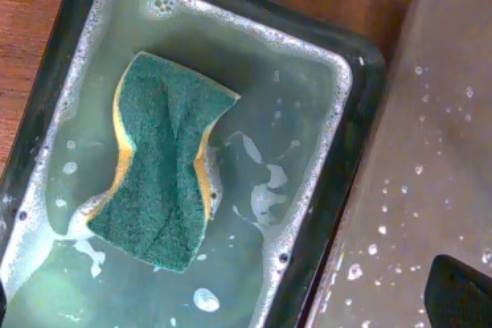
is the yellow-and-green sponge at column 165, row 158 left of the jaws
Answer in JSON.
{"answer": true}

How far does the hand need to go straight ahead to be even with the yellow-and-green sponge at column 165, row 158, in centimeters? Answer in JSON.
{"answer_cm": 14.6}

